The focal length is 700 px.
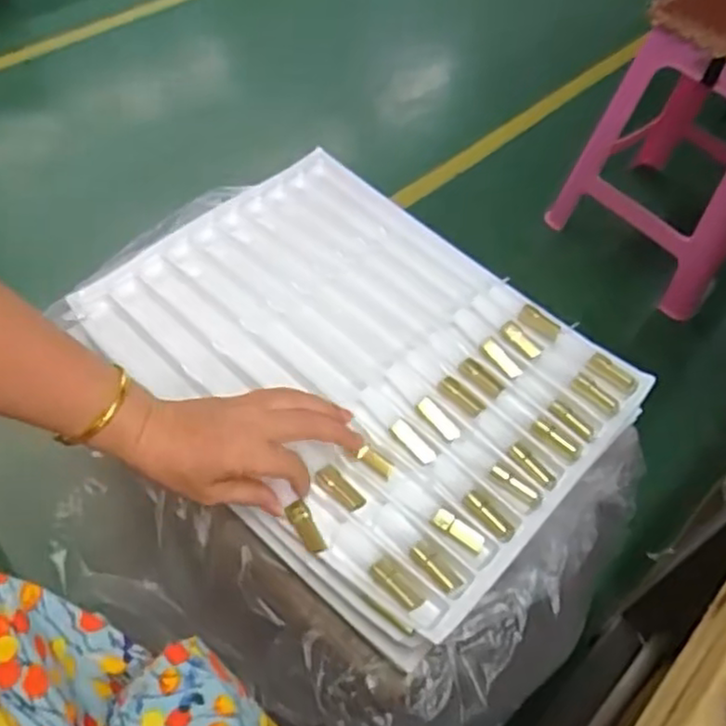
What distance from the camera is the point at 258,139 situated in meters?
1.771

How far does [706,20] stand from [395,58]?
1035 mm

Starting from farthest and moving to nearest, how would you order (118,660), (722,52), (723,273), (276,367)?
1. (723,273)
2. (722,52)
3. (276,367)
4. (118,660)

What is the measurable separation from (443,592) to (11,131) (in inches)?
63.16

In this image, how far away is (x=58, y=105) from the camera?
1.683 m

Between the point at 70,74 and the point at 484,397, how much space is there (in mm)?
1591

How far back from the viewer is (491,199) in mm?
1477

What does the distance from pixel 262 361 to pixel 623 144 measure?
3.830 ft

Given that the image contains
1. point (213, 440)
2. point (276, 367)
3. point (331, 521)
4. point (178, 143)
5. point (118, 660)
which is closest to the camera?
point (118, 660)

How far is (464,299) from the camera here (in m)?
0.639

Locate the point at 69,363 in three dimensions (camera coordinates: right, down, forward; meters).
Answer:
(-0.164, 0.000, 0.391)

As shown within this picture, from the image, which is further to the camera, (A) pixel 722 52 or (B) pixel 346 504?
(A) pixel 722 52

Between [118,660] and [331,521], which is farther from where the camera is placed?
[331,521]

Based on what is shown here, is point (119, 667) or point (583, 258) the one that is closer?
point (119, 667)

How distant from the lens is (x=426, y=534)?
0.496 m

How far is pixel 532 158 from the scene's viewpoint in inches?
61.42

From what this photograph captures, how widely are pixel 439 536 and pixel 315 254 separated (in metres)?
0.287

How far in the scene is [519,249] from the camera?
148.1cm

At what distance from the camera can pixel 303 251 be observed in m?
0.651

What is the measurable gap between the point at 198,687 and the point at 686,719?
227 millimetres

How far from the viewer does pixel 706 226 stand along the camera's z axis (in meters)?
1.250

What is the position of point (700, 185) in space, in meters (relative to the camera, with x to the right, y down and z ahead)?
(0.760, -0.400, 1.580)

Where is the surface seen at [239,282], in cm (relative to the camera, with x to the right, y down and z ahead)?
(-11.0, -7.1, 62.3)
